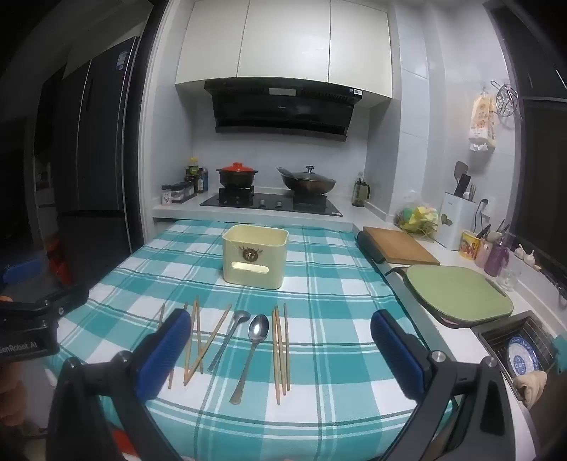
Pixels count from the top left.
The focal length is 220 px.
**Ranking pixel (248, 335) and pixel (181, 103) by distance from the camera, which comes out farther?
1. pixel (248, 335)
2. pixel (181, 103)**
2

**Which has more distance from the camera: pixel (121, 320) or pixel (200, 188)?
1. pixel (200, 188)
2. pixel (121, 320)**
1

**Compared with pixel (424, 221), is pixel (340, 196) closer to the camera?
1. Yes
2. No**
2

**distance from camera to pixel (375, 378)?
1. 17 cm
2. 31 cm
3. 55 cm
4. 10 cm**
2

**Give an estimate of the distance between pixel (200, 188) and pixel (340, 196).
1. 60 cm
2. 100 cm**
2

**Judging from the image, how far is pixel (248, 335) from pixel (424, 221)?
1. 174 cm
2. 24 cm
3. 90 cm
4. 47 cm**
3

